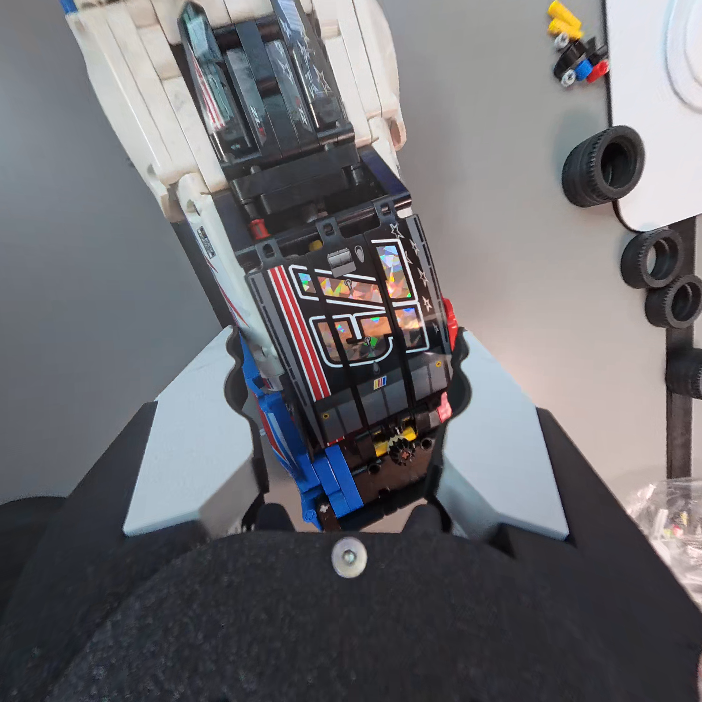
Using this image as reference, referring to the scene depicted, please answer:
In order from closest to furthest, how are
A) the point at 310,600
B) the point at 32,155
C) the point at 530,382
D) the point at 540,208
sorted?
the point at 310,600
the point at 32,155
the point at 540,208
the point at 530,382

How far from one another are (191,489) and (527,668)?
0.211 ft

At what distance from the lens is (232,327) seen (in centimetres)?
12.3

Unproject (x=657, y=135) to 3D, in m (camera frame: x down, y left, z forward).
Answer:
(-0.153, -0.219, 0.210)

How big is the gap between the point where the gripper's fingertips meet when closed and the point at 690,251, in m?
0.301

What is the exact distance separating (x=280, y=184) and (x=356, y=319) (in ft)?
0.205

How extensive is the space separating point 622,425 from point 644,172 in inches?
7.98

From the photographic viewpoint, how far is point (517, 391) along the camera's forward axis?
9.1cm

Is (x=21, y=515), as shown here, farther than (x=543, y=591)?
Yes

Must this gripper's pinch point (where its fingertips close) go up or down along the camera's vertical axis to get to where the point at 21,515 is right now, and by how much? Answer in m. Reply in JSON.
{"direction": "down", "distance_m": 0.100}

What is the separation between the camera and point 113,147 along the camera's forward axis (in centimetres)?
14.6

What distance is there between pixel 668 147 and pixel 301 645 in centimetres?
34.9

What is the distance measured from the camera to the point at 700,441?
0.289m

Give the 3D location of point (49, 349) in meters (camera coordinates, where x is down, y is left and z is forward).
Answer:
(-0.001, 0.158, 0.155)

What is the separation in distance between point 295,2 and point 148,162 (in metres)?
0.082

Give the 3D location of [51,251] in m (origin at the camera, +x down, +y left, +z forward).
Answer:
(-0.050, 0.150, 0.148)

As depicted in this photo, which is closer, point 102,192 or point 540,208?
point 102,192

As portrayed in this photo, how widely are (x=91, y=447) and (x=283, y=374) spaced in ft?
0.426

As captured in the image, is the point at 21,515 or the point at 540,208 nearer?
the point at 21,515

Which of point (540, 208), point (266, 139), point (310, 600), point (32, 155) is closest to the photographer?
point (310, 600)

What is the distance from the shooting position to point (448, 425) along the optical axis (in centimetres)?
7.9

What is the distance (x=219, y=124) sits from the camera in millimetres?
112

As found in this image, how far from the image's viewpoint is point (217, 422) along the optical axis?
0.079 metres

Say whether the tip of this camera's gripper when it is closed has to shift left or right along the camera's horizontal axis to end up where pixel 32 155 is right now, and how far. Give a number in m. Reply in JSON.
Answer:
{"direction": "left", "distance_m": 0.150}

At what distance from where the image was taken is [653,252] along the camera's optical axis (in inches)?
9.13

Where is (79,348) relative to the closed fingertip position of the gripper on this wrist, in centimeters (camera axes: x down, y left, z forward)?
(1.3, 14.6, 0.5)

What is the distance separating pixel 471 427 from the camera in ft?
0.258
